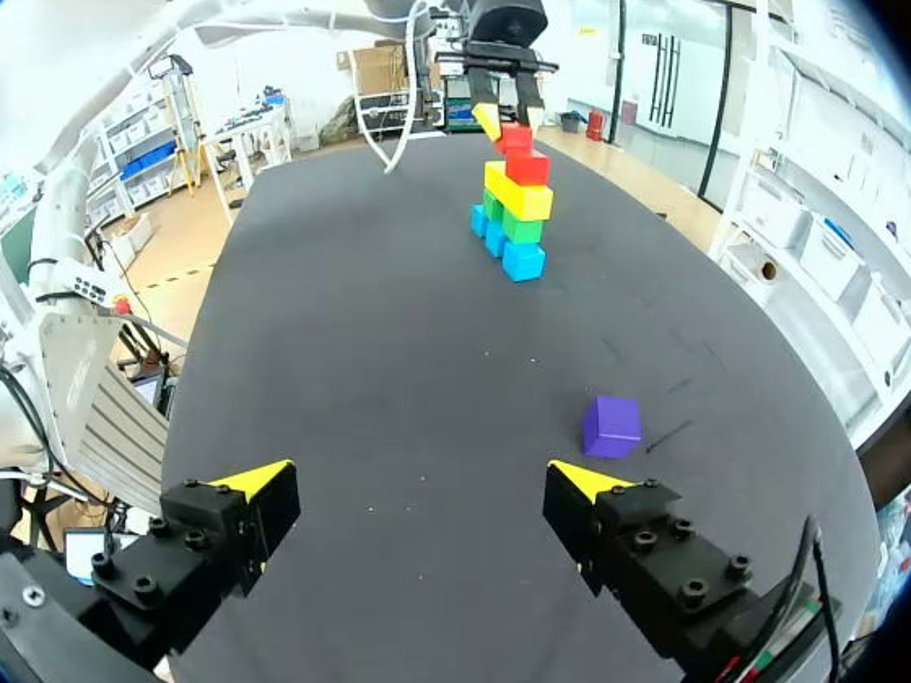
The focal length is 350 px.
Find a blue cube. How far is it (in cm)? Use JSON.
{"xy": [523, 259], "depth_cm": 31.4}
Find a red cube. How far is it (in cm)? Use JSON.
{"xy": [526, 166], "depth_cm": 27.1}
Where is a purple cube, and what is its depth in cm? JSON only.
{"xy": [612, 430], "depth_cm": 18.3}
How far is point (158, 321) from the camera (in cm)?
143.6
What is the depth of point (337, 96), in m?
3.03
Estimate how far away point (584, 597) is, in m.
0.14
